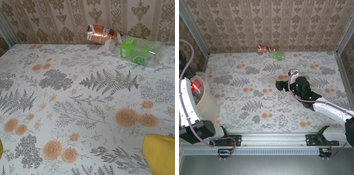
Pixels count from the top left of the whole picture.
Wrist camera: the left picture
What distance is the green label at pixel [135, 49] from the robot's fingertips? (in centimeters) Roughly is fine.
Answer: 35
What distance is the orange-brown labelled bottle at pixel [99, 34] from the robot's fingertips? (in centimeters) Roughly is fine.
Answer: 45
